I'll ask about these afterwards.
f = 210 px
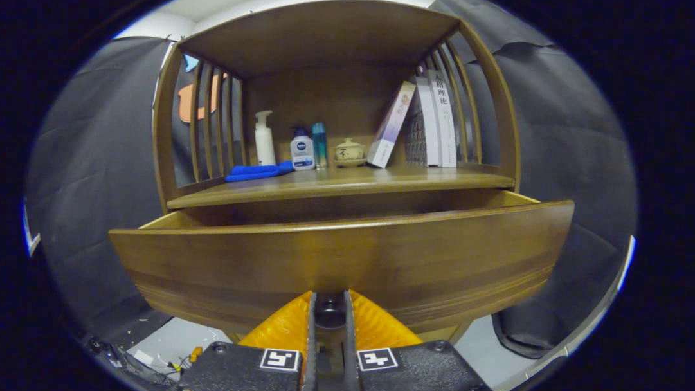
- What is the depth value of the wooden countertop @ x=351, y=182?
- 254 mm
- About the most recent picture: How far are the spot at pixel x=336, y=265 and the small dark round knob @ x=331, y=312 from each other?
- 36 mm
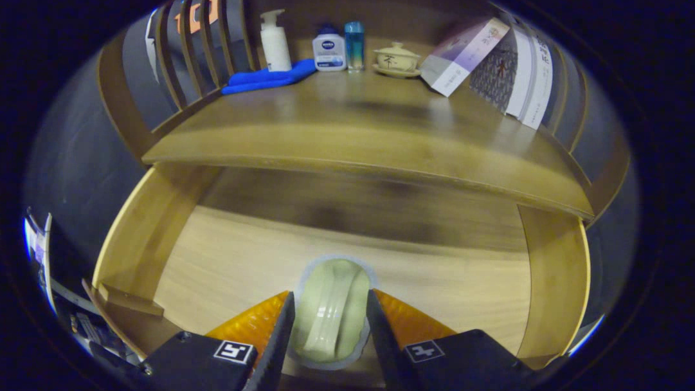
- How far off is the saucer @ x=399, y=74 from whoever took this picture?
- 289 mm
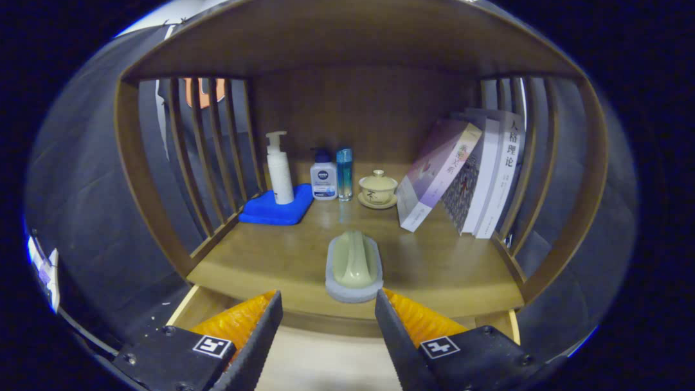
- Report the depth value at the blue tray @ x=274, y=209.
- 401 mm
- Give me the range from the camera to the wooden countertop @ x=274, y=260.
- 293 mm
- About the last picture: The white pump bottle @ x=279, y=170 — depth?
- 424 mm
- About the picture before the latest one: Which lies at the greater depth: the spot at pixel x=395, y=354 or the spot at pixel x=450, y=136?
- the spot at pixel x=450, y=136
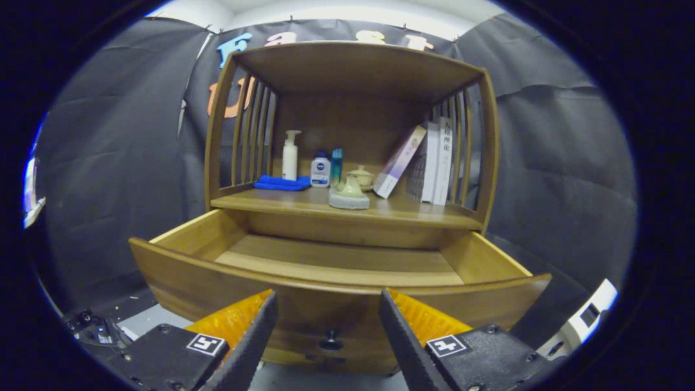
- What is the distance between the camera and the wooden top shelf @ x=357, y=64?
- 400 mm
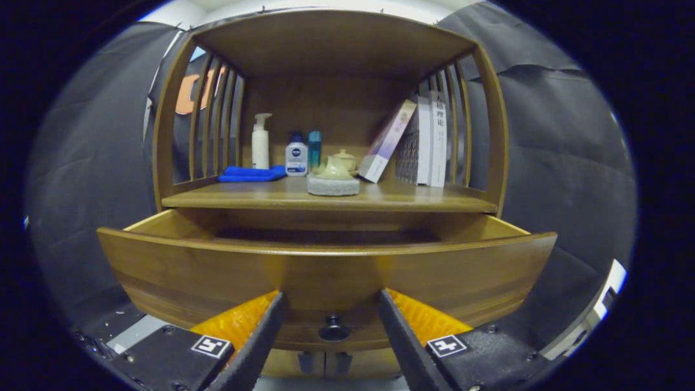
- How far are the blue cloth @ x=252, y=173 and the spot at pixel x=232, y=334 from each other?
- 422 mm
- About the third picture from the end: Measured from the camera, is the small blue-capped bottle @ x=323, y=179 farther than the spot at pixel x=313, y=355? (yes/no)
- yes
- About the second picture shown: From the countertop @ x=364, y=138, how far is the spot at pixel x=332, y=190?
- 132 mm
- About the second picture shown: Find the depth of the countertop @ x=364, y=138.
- 148 mm
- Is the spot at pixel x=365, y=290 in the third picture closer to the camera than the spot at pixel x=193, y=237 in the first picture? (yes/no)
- no
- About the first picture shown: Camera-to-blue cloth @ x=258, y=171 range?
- 438 mm
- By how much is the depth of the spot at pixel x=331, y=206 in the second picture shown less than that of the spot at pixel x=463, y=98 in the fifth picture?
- 93 mm
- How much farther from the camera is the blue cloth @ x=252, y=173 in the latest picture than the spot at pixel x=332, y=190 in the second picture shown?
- 166 mm
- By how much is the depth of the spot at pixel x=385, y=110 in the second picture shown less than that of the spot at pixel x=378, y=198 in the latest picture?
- 93 mm
